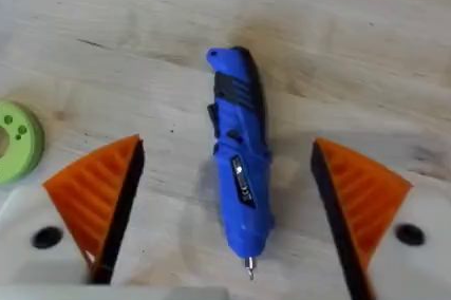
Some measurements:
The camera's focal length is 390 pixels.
* **the screwdriver actual length (centimetres):** 20
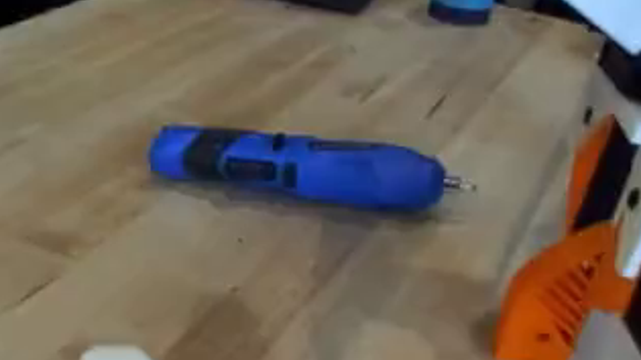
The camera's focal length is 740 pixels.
* **the blue electric screwdriver actual length (centimetres):** 23
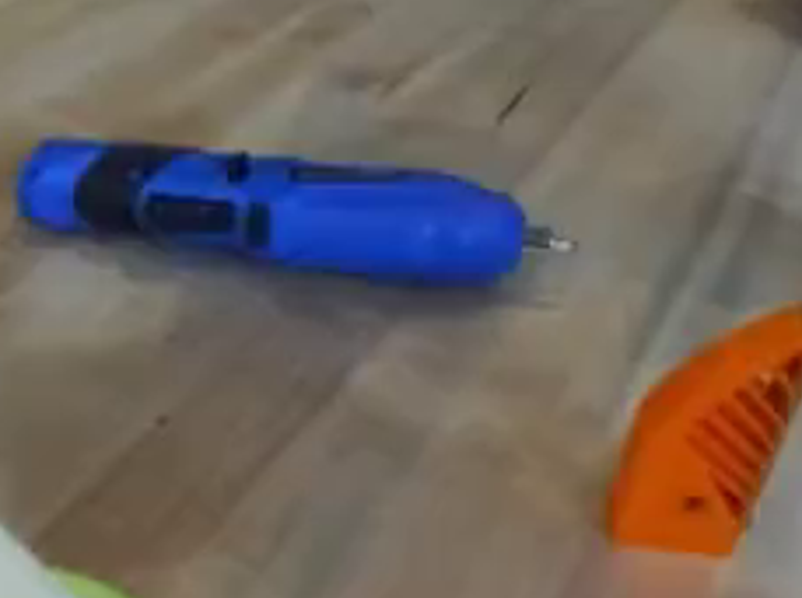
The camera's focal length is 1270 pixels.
* **the blue screwdriver actual length (centimetres):** 23
